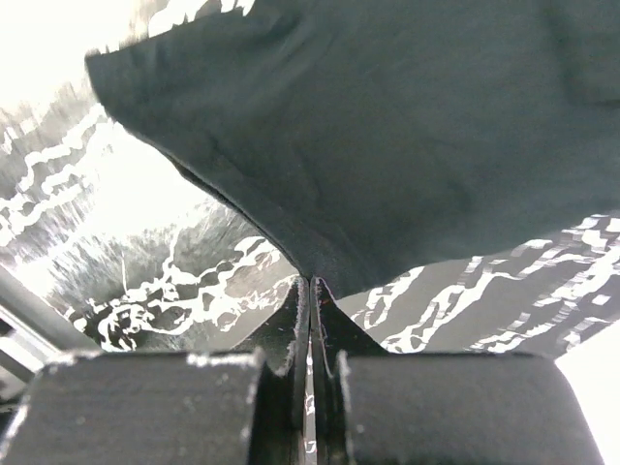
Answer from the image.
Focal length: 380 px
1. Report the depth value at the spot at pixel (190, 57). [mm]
about 224 millimetres
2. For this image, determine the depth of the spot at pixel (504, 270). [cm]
about 30.7 centimetres
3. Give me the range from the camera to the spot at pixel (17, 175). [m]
about 0.239 metres
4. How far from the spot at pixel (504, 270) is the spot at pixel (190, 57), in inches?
about 10.9 inches
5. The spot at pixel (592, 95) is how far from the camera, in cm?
about 26.0 centimetres
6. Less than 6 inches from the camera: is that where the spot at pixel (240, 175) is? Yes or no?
no
